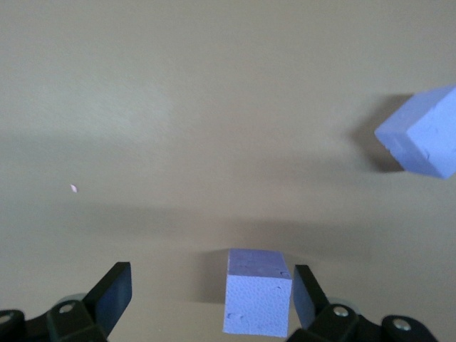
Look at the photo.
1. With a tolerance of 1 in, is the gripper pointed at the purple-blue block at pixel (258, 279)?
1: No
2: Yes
1: No
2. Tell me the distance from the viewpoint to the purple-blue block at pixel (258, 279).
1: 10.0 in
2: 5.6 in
1: 10.0 in
